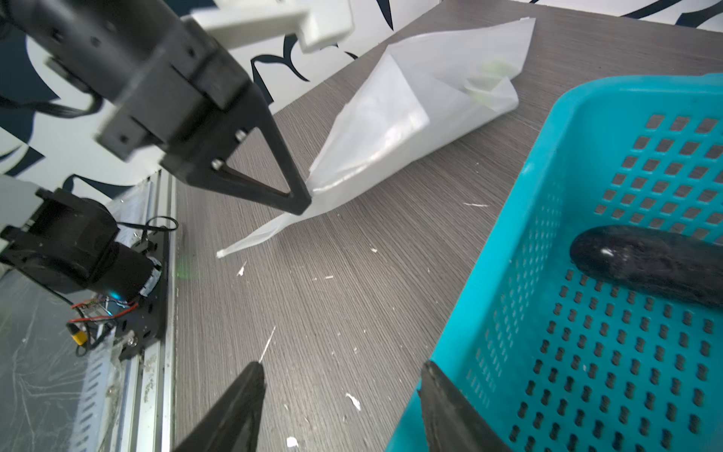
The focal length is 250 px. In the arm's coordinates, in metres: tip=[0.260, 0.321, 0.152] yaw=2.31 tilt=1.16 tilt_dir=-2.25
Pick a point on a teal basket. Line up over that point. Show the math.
Teal basket: pixel (586, 366)
Spot straight below the gripper: (405, 409)
Offset right in the picture: about 0.127 m
Offset up in the picture: about 0.021 m
Picture right, in the arm's axes = (cos(yaw), sin(yaw)) = (cos(2.31), sin(2.31)) = (-0.674, 0.739)
Picture up, in the arm's axes = (-sin(yaw), cos(yaw)) = (-0.739, -0.674)
Move = offset right * picture right + offset up * picture up = 0.127 * (-0.674, 0.739) + 0.021 * (-0.739, -0.674) = (-0.101, 0.080) m
Target = tip + move = (0.260, 0.321) + (-0.101, 0.080) = (0.159, 0.401) m
Length of the move = sqrt((-0.101)^2 + 0.080^2) = 0.129 m
Lined up already (within 0.02 m)? 0.129 >= 0.02, so no
